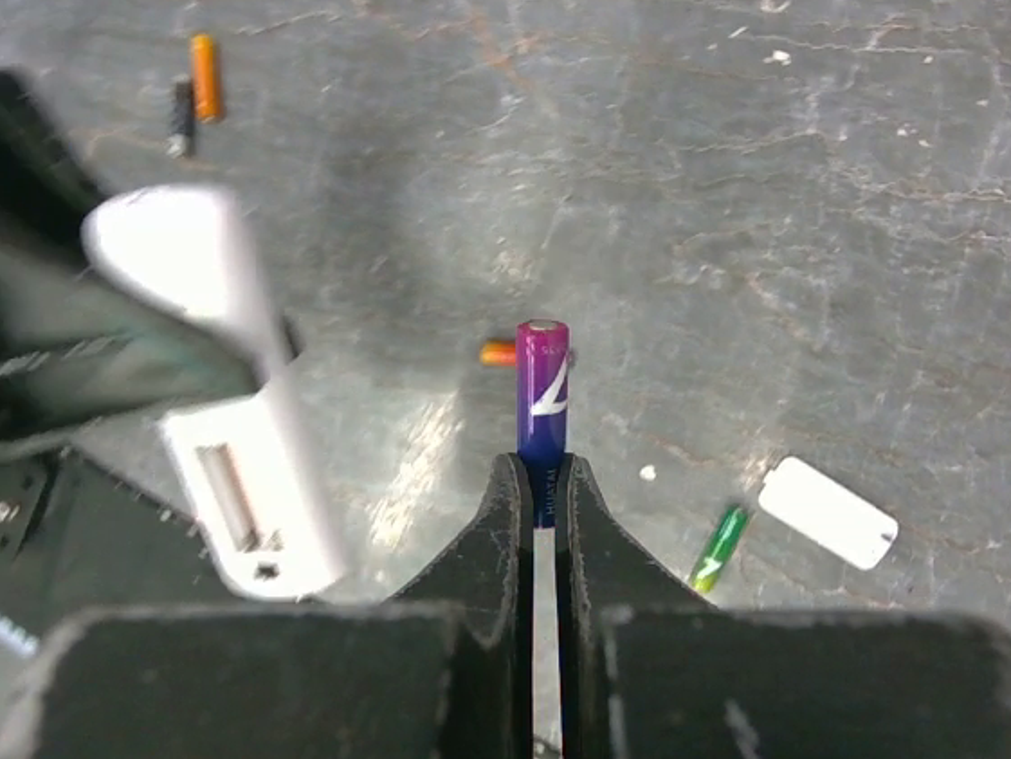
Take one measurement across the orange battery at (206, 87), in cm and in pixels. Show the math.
Physical span ≈ 4.6 cm
Opposite edges: (201, 34), (210, 122)
Span in the image = √((210 - 201)² + (122 - 34)²) = 88 px
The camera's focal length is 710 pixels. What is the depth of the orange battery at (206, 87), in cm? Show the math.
Distance = focal length × physical span / span in the image = 710 × 4.6 / 88 = 37.1 cm
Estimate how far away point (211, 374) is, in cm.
19.8
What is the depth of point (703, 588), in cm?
33.2
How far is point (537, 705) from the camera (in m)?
0.360
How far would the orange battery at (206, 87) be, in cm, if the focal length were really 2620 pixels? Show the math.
Distance = focal length × physical span / span in the image = 2620 × 4.6 / 88 = 137.0 cm
